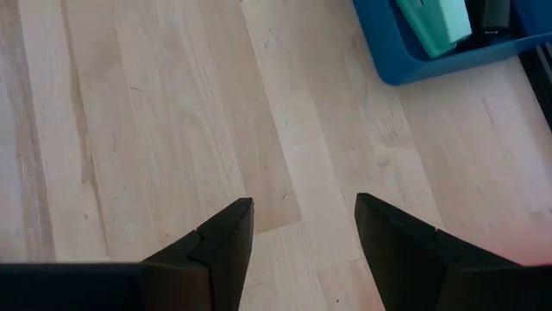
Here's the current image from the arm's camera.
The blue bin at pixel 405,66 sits 214 millimeters from the gripper's fingertips.
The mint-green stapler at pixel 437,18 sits 291 millimeters from the gripper's fingertips.
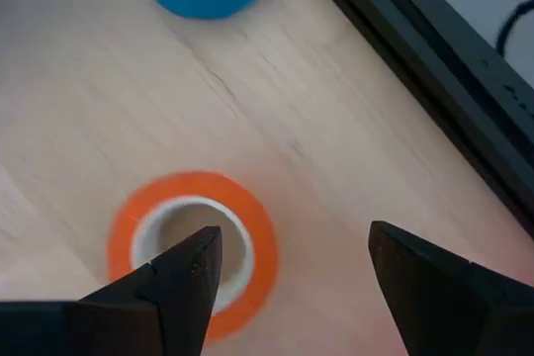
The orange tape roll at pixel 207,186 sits 45 millimeters from the gripper's fingertips.
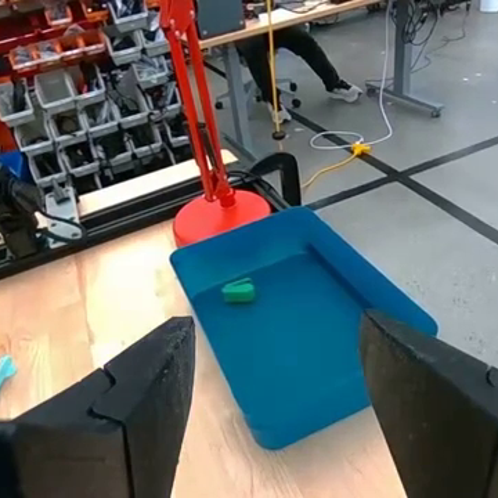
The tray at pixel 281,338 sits 393 millimeters from the gripper's fingertips.
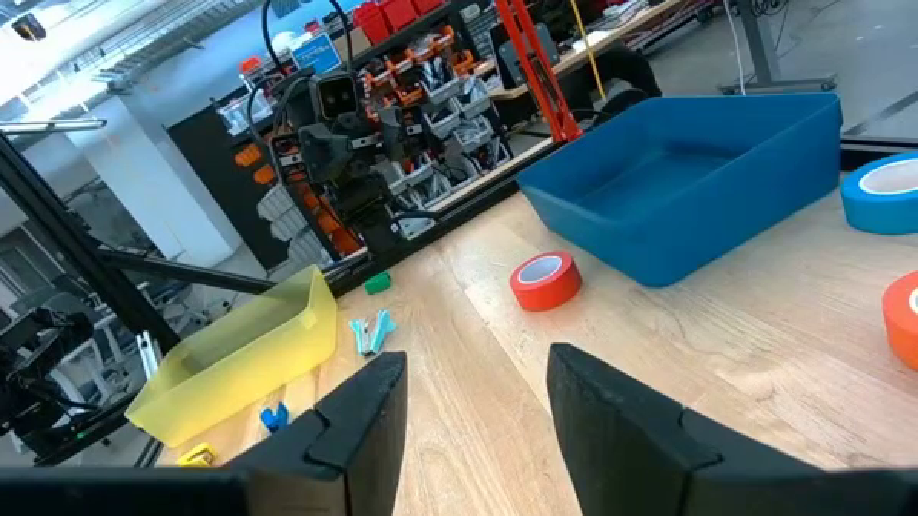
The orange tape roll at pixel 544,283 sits 332 millimeters from the gripper's fingertips.
